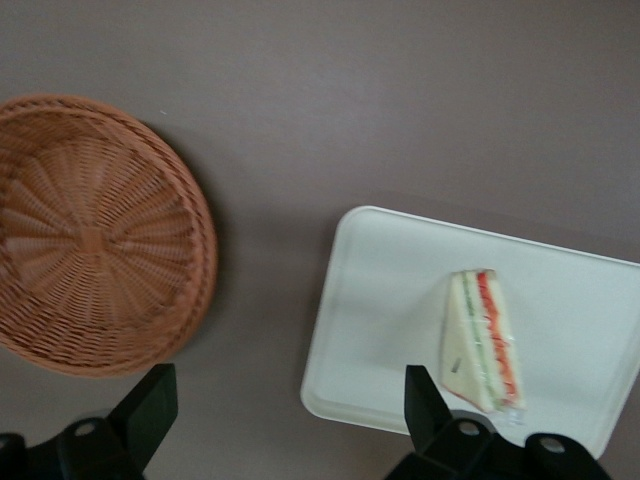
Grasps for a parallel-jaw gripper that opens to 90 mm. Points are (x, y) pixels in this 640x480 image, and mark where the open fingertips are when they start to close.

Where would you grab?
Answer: [[453, 400], [528, 398]]

